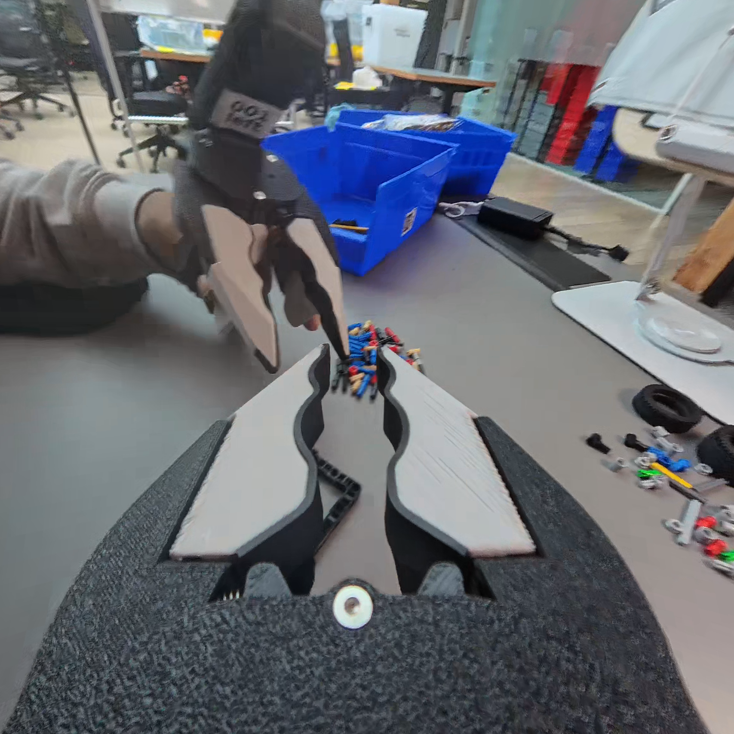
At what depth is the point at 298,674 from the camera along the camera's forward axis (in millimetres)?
43

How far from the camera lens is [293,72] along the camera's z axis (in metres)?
0.19

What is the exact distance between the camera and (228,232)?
0.655ft

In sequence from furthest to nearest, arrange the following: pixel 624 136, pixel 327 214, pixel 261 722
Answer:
pixel 327 214 → pixel 624 136 → pixel 261 722

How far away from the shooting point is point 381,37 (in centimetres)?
366.5

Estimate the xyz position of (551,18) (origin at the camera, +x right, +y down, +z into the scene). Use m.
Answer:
(2.060, -3.899, 4.184)

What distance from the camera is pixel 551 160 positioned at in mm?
4668

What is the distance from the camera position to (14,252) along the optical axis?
10.28 inches

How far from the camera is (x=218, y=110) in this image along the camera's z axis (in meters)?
0.21

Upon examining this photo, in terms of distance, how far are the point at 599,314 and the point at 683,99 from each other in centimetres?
18.8

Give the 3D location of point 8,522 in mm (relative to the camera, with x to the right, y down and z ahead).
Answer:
(-193, 84, 176)

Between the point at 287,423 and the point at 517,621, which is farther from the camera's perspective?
the point at 287,423

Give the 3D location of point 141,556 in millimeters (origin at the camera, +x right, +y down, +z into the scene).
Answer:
(-40, 34, 59)

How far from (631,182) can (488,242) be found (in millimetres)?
4893

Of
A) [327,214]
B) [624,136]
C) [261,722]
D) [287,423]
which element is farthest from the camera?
[327,214]

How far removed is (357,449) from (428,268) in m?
0.30

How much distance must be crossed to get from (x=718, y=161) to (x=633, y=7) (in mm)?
4991

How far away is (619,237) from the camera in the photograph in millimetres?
2757

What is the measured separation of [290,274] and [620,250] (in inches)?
20.66

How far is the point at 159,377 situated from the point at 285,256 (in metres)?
0.14

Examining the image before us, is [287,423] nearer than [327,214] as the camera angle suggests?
Yes

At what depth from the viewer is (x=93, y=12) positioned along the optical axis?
1659 mm

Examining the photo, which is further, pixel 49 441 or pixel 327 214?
pixel 327 214
